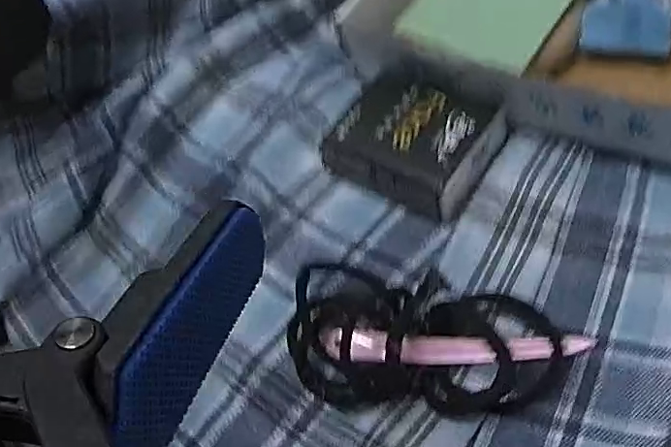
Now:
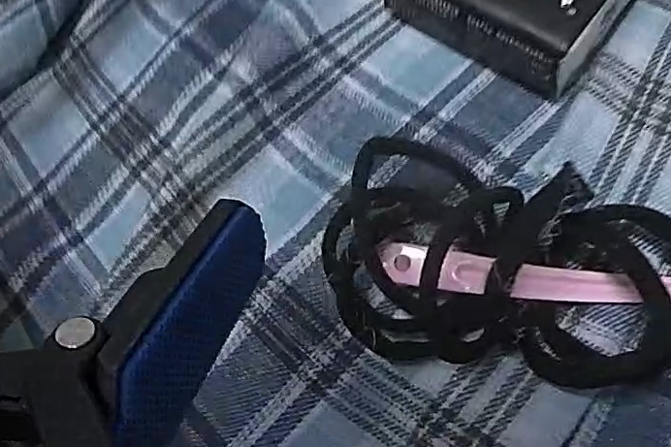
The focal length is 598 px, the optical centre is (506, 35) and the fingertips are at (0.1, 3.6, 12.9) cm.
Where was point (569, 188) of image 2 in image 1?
[434, 285]
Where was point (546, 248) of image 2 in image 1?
[426, 326]
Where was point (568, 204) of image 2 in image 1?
[435, 296]
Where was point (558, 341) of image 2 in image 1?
[449, 389]
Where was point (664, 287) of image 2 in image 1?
[508, 349]
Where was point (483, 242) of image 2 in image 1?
[390, 326]
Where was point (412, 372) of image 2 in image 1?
[354, 418]
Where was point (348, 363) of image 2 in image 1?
[313, 415]
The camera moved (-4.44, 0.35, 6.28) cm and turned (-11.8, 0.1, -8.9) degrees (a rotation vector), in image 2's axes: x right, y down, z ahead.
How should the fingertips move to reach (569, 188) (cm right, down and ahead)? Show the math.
Match in image 1: (434, 285)
Lens distortion: too large to triangulate
Depth ≈ 12.2 cm
Right of the camera = (x − centre x) × depth ÷ focal length = (569 − 506) × 12.2 ÷ 598 = 1.3 cm
Down from the camera = (y − centre y) × depth ÷ focal length = (188 − 35) × 12.2 ÷ 598 = 3.1 cm
From the fingertips = (right, down, depth) − fingertips = (1.3, 3.1, 12.2) − (0.1, 3.6, 12.9) = (1.2, -0.5, -0.7) cm
Between the fingers? yes
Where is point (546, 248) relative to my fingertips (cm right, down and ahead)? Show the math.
Match in image 1: (426, 326)
Lens distortion: too large to triangulate
Depth ≈ 13.1 cm
Right of the camera ≈ 0.9 cm
Down from the camera ≈ 4.9 cm
From the fingertips = (right, down, depth) − fingertips = (0.9, 4.9, 13.1) − (0.1, 3.6, 12.9) = (0.8, 1.3, 0.2) cm
Between the fingers? maybe
